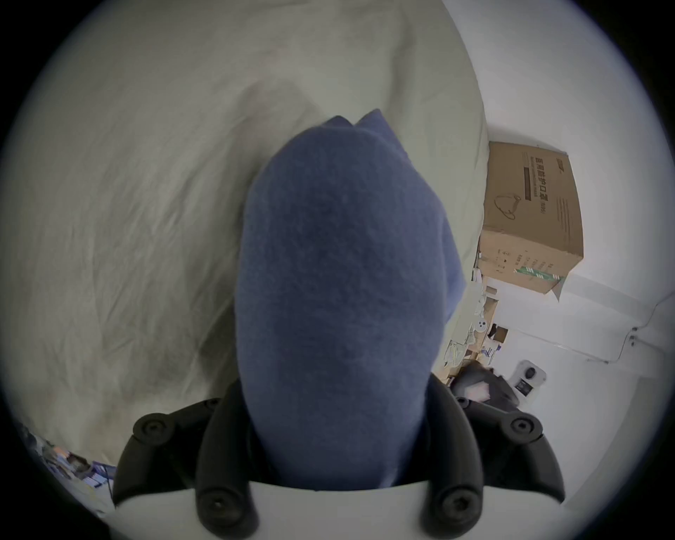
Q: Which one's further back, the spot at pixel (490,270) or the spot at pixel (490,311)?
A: The spot at pixel (490,311).
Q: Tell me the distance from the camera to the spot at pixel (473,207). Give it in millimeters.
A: 391 mm.
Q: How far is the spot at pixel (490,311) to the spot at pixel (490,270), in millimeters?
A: 788 mm.
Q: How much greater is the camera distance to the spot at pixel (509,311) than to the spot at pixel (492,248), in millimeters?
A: 1265 mm.
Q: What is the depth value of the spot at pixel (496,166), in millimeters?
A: 678 mm.
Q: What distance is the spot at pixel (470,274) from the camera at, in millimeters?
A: 654 mm.
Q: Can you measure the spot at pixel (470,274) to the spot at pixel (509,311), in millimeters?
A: 2293 mm.
